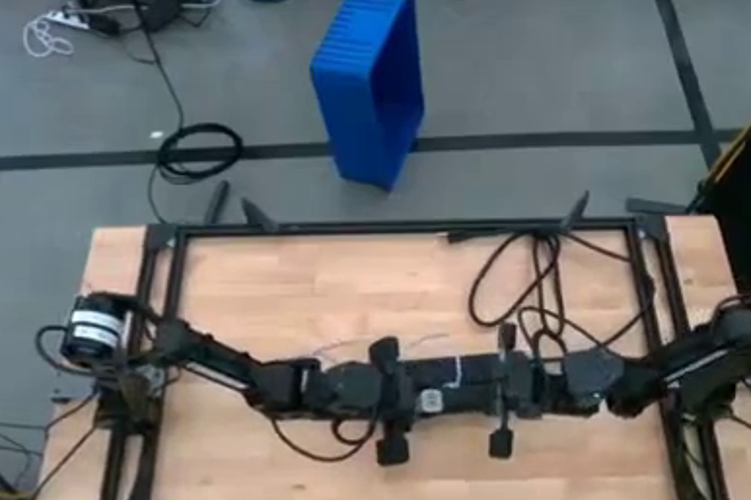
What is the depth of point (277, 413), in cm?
82.8
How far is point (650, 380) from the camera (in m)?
0.799
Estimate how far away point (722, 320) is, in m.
0.721
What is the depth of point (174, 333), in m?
0.707
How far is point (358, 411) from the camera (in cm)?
88.0
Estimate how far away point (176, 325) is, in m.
0.711
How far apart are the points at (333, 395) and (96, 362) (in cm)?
28.2
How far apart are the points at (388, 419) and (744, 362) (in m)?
0.490
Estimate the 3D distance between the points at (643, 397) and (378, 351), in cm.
37.9
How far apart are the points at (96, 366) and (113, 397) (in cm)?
20.4
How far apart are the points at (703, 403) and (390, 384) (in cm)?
45.6
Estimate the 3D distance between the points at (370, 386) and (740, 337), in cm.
44.3
